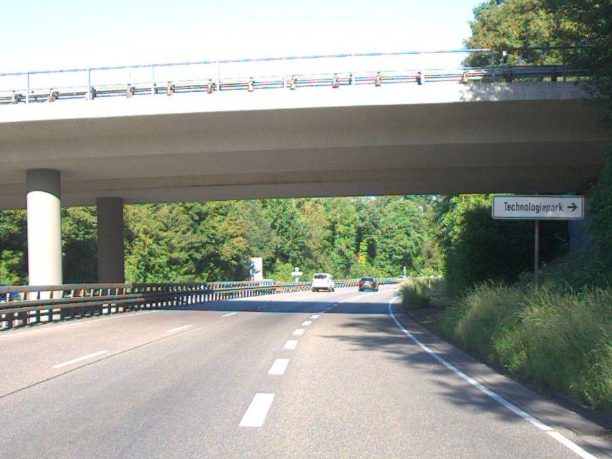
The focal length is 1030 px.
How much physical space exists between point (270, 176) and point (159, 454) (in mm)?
34801

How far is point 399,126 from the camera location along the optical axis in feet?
109

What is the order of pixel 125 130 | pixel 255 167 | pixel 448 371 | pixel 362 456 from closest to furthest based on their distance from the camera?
pixel 362 456 < pixel 448 371 < pixel 125 130 < pixel 255 167

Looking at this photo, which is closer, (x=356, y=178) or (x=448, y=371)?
(x=448, y=371)

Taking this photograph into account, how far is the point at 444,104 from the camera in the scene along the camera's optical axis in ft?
103

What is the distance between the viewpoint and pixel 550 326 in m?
14.2

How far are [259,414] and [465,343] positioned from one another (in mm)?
12343

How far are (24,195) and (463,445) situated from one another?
130 feet

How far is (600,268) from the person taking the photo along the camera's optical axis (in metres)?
23.3

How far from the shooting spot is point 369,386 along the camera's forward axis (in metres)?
14.9

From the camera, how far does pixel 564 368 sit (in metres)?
14.0

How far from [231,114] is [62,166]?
7.58m

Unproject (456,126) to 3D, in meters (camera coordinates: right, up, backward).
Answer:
(4.85, 3.16, -33.18)

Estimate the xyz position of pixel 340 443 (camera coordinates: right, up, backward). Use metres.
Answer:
(0.32, -1.93, -9.65)

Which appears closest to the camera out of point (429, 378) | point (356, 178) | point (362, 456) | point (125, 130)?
point (362, 456)

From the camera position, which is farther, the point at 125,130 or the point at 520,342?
the point at 125,130

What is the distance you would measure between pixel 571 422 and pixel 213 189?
113 ft

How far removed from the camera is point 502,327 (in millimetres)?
19113

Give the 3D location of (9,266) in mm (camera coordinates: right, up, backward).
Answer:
(-22811, -2675, -79648)

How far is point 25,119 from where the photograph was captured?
33163mm

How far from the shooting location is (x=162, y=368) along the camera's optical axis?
17185mm

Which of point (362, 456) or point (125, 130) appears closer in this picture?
point (362, 456)

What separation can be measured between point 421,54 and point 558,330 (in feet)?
60.5
